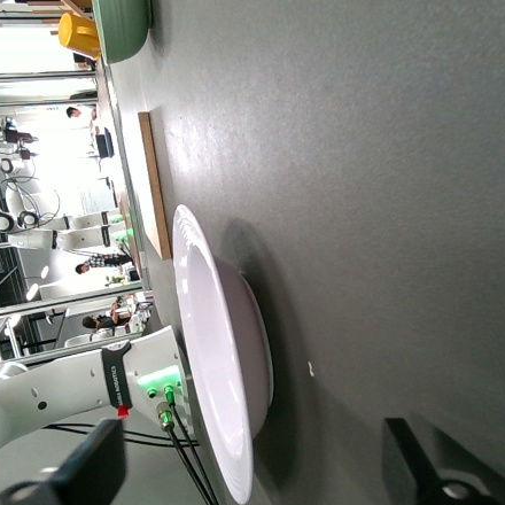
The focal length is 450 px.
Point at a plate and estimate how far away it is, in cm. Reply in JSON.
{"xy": [217, 341], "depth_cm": 38.8}
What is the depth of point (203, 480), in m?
0.809
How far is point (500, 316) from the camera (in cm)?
10.8
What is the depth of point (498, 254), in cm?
10.5
